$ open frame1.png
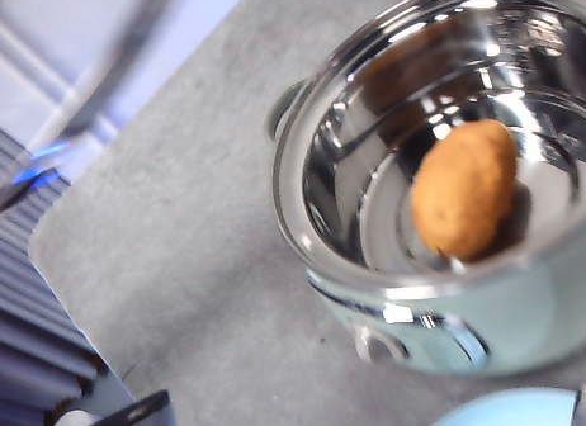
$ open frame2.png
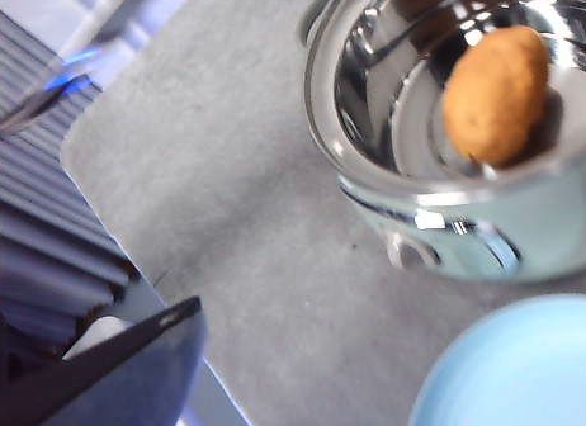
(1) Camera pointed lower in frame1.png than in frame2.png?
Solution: no
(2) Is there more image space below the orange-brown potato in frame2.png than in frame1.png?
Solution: yes
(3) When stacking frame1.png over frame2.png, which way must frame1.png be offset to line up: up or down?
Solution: up
